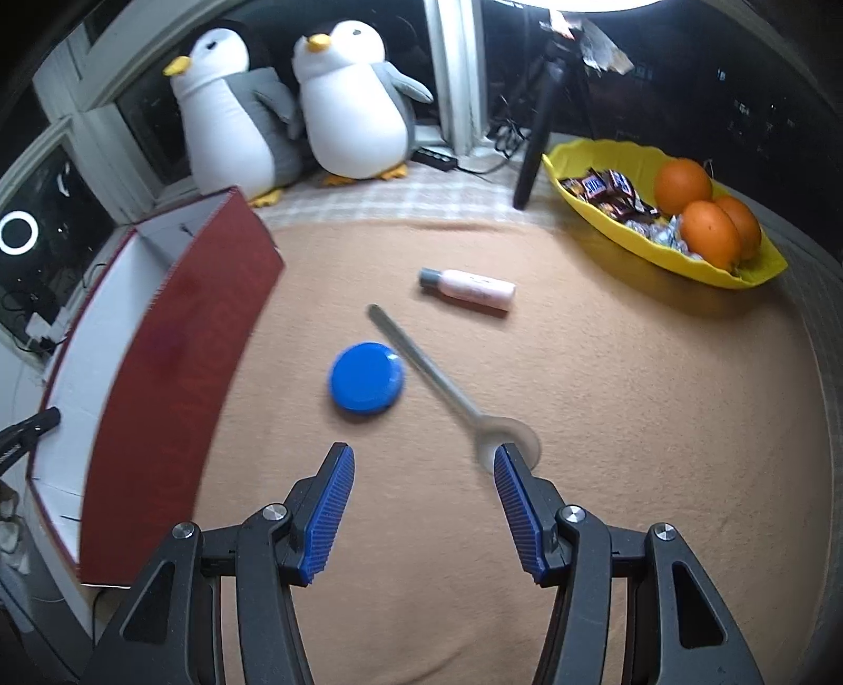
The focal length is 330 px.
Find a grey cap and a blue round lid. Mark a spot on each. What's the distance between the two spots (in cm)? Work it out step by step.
Grey cap: pixel (428, 276), depth ≈ 23.9 cm
Blue round lid: pixel (367, 377), depth ≈ 20.8 cm
Offset across the image ≈ 8.4 cm
Depth offset = 23.9 - 20.8 = 3.1 cm
Straight-line distance = √(offset across the image² + depth offset²) = √(8.4² + 3.1²) = 9.0 cm
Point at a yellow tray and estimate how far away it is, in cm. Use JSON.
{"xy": [569, 160], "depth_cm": 26.4}
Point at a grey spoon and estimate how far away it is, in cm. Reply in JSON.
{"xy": [493, 431], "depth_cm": 19.3}
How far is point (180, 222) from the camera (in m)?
0.23
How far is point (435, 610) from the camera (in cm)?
14.9
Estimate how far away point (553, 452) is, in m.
0.18
